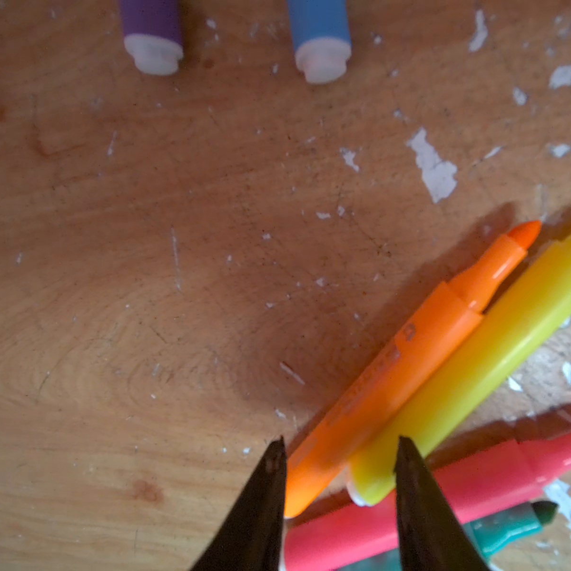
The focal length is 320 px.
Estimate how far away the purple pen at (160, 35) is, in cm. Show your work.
Physical size ~ 1.6 cm
Opposite edges: (124, 40), (181, 33)
Apparent size = sqrt((181 - 124)**2 + (40 - 33)**2) = 57 px
Distance = focal length * physical size / apparent size = 320 * 1.6 / 57 = 9.0 cm
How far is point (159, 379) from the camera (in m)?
0.132
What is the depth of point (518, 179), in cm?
9.1
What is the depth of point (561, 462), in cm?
9.4
